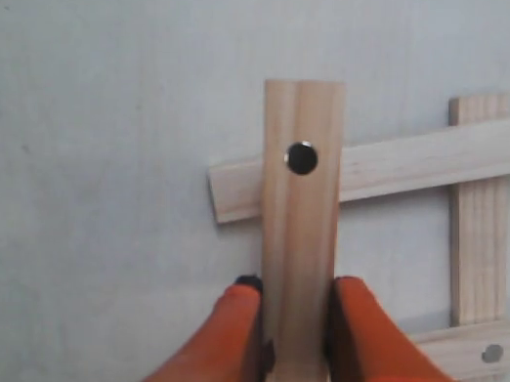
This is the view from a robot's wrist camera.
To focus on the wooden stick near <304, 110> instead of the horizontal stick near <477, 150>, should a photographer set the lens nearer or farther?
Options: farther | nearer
nearer
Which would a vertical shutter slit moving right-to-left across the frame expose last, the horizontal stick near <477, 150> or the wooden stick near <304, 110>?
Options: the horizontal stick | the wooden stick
the wooden stick
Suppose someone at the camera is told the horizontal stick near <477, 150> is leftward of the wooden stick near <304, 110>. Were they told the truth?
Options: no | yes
no
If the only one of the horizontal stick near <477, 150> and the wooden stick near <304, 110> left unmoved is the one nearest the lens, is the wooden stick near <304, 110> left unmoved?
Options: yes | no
yes
